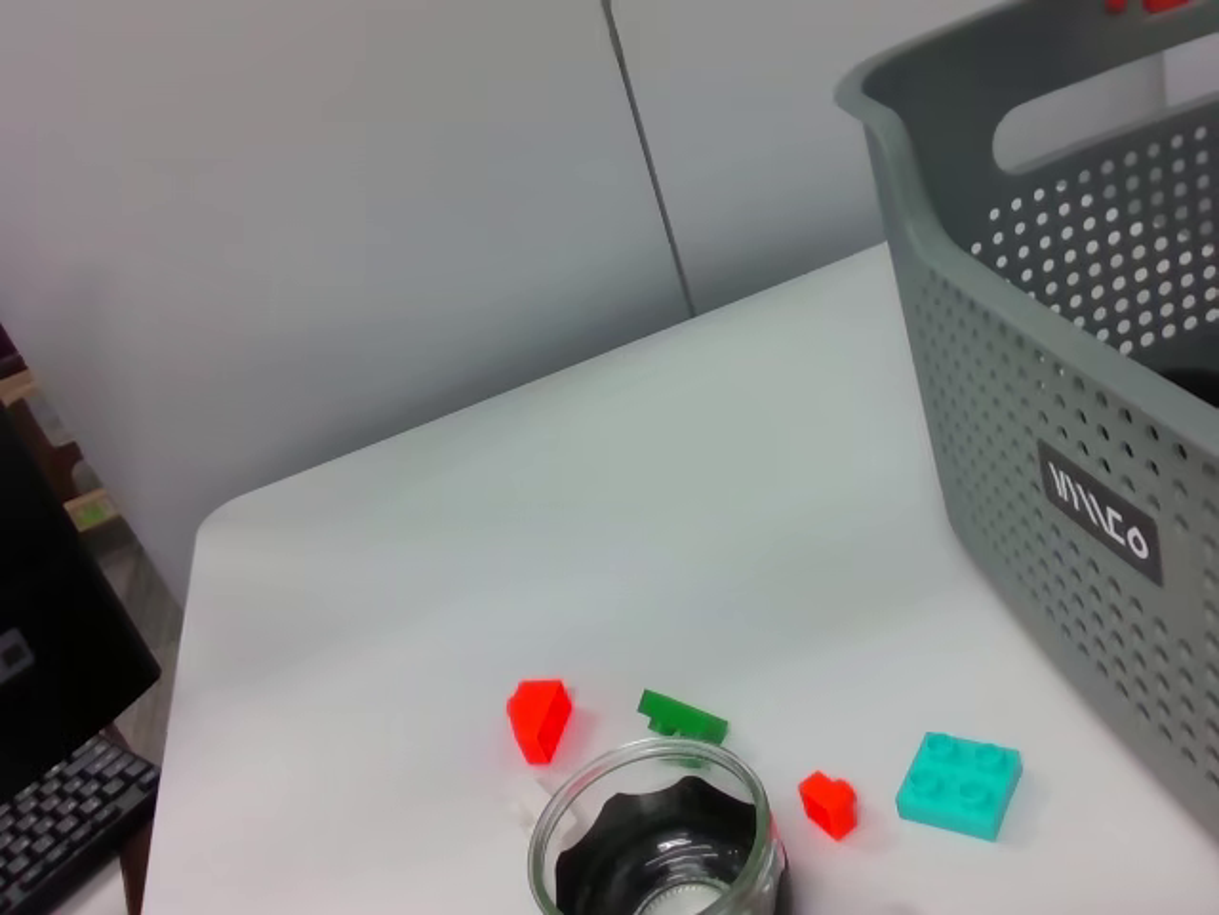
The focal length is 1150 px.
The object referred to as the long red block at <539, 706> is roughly 0.03 m long.
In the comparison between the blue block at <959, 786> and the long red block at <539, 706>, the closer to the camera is the blue block.
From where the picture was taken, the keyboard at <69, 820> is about 0.80 m away.
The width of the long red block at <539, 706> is 0.02 m.
